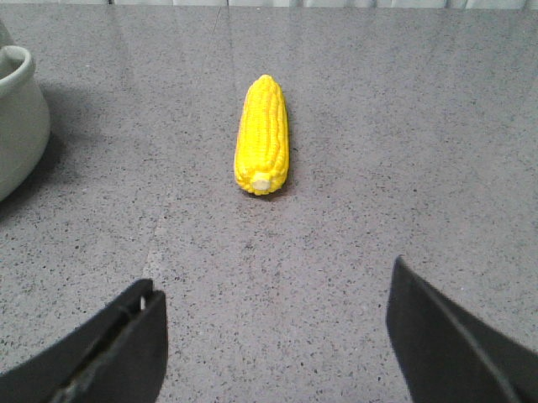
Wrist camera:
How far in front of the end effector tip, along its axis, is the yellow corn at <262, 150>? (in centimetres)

26.0 centimetres more.

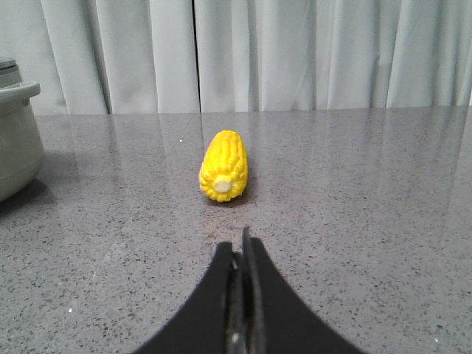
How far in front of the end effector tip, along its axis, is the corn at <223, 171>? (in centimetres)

23.7 centimetres more.

